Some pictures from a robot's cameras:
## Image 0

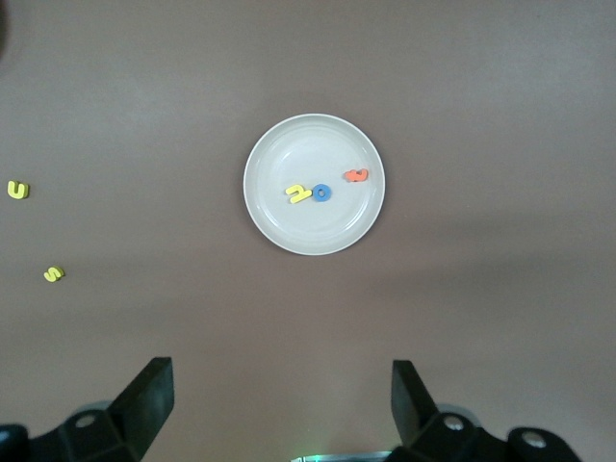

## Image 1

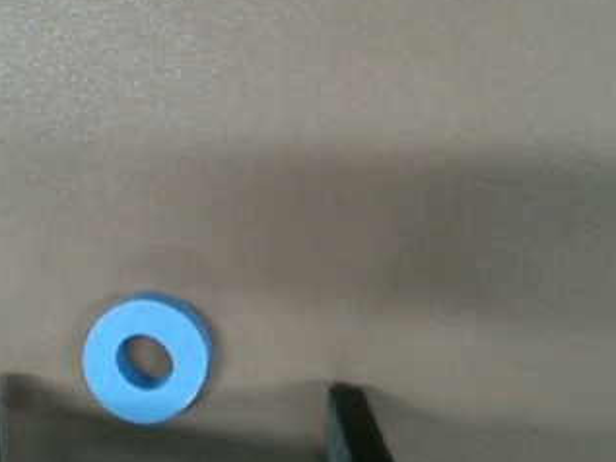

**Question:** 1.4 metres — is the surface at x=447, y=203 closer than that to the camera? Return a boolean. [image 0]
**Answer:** true

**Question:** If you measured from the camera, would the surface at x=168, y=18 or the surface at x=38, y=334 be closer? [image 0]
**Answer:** the surface at x=168, y=18

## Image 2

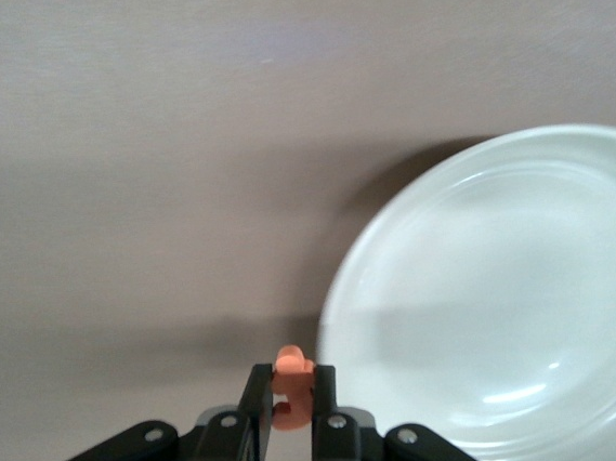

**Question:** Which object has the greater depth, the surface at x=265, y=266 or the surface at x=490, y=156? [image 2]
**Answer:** the surface at x=265, y=266

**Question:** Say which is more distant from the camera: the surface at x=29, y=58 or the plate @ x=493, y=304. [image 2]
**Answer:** the plate @ x=493, y=304

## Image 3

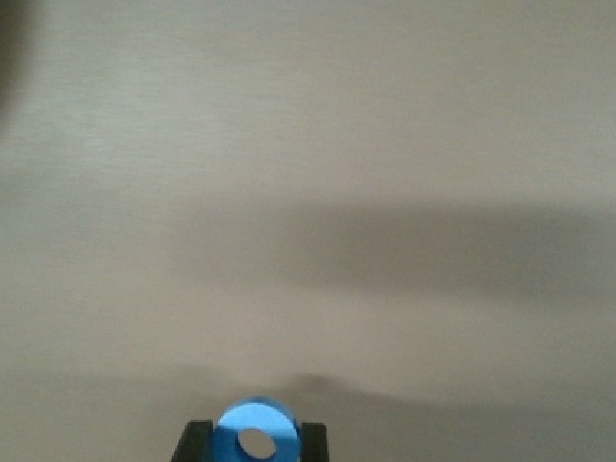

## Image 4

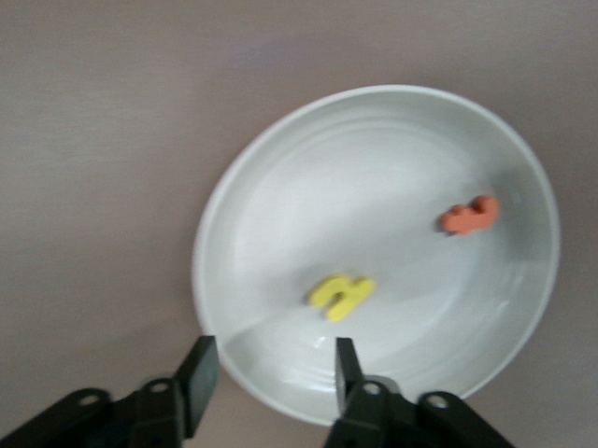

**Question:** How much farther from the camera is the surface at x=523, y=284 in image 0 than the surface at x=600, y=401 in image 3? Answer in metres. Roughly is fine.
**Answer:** 0.39 metres

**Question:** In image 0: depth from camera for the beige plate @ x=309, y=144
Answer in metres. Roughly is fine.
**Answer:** 0.53 metres

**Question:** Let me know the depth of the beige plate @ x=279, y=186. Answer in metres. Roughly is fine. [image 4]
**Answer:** 0.19 metres

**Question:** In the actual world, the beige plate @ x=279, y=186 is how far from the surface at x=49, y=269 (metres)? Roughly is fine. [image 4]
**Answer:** 0.14 metres

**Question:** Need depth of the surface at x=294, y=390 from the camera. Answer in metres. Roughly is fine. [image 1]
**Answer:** 0.16 metres

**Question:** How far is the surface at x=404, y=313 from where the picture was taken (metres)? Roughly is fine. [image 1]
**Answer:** 0.16 metres

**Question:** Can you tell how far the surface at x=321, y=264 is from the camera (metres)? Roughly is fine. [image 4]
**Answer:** 0.21 metres

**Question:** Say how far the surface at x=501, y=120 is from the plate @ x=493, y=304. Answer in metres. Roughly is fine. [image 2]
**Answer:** 0.09 metres

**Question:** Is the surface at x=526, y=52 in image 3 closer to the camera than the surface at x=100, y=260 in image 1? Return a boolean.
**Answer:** false

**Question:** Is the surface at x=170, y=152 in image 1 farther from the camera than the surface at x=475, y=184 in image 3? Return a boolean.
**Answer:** false

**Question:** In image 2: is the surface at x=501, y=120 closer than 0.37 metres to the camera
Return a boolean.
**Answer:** true

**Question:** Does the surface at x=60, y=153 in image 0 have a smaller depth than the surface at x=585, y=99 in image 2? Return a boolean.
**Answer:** false

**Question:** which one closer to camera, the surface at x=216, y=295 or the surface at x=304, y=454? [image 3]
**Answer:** the surface at x=304, y=454

